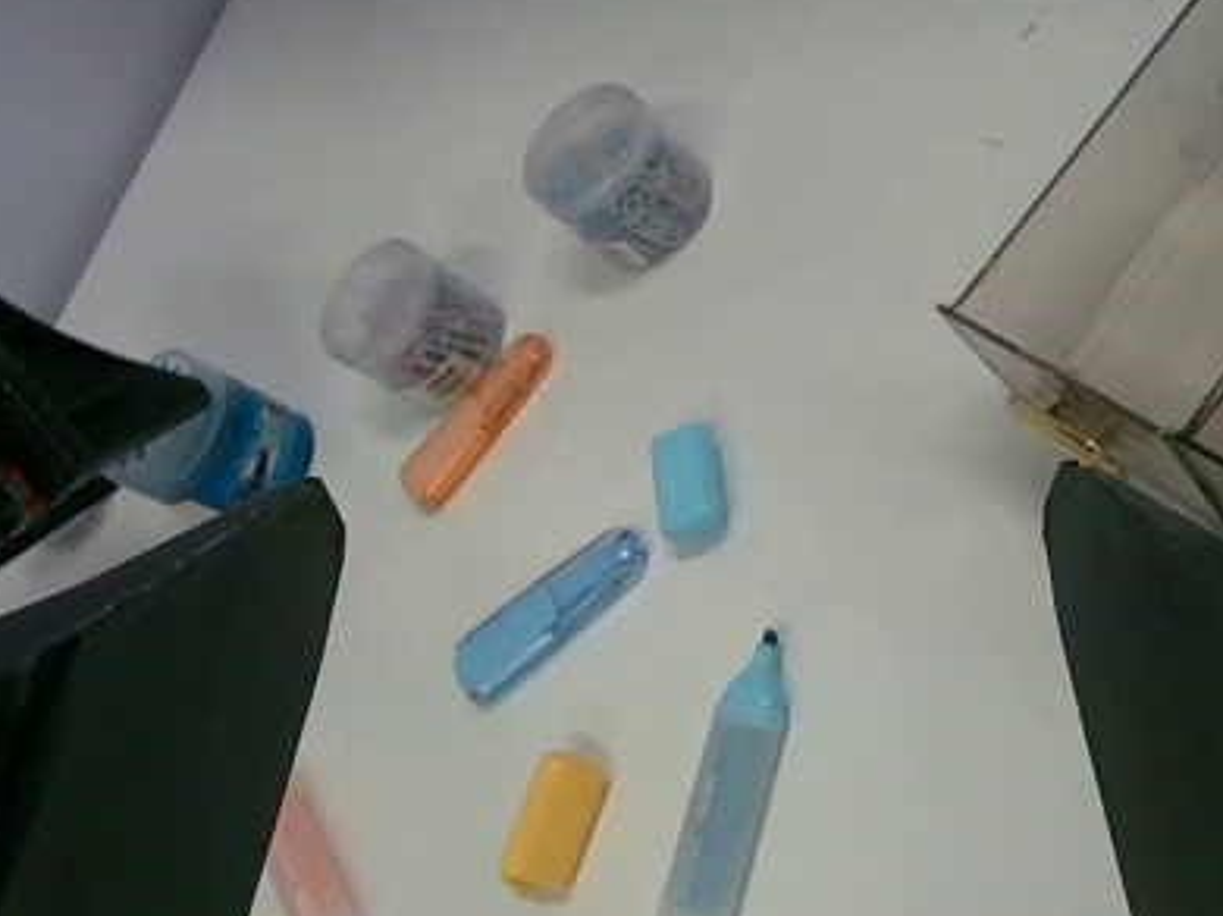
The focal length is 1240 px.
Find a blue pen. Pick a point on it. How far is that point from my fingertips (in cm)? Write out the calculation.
Where the fingertips would meet: pixel (689, 499), depth ≈ 14.9 cm
Blue pen: pixel (522, 635), depth ≈ 44.5 cm
Forward = object depth − fingertip depth = 44.5 − 14.9 = 29.6 cm
Right of the fingertips ≈ -7.1 cm
Down from the fingertips ≈ 8.7 cm
Total distance = √(forward² + right² + down²) = √(29.6² + (-7.1)² + 8.7²) = 31.7 cm
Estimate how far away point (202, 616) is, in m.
0.11
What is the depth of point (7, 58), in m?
0.80
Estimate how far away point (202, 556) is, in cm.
11.3
